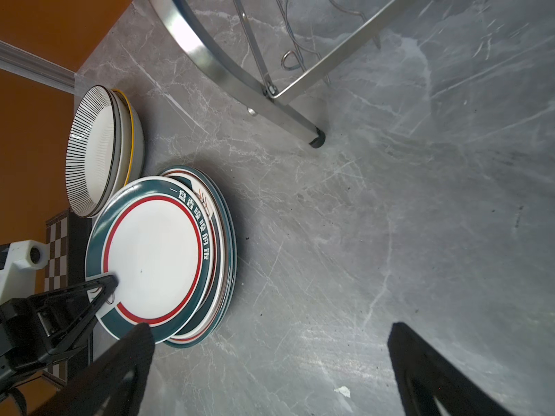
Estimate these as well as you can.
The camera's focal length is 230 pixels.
**State whether the dish rack at pixel (x=266, y=101) lies to the right or left of the plate at pixel (x=151, y=243) as seen in the image.**
right

**To be placed on the dish rack at pixel (x=266, y=101), does the plate at pixel (x=151, y=243) have to go down or up in the frame?**
up

**Against the plate at pixel (x=151, y=243), is the dish rack at pixel (x=266, y=101) nearer to or farther from the camera? Reply closer or farther.**
closer

